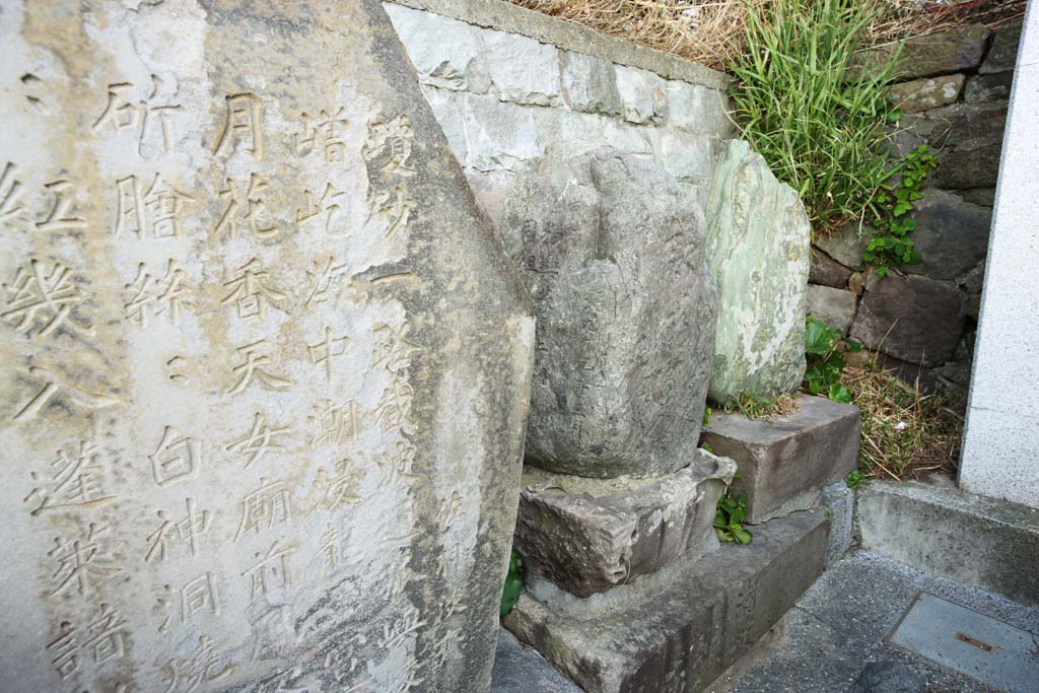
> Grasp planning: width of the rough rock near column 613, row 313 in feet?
1.6 feet
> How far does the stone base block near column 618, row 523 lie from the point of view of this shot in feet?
7.1 feet
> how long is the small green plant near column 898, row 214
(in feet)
2.0 feet
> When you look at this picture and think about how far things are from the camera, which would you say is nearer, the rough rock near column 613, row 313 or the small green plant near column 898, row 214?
the rough rock
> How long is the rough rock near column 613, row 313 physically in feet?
3.0 feet
